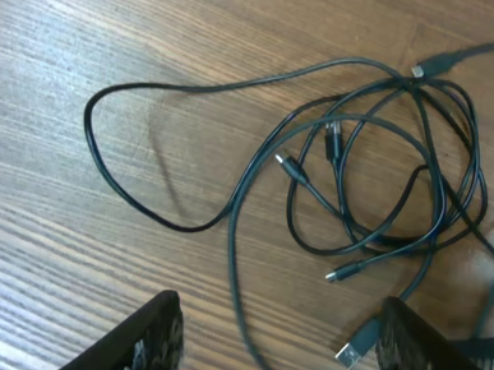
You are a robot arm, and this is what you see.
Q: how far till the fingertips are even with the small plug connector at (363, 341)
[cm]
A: Estimated 12.9cm.
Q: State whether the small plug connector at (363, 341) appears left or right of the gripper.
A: I'd say right.
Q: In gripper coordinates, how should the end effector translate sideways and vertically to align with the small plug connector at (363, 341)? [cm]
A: It's 5.3cm to the right and 15.6cm down in the gripper's frame.
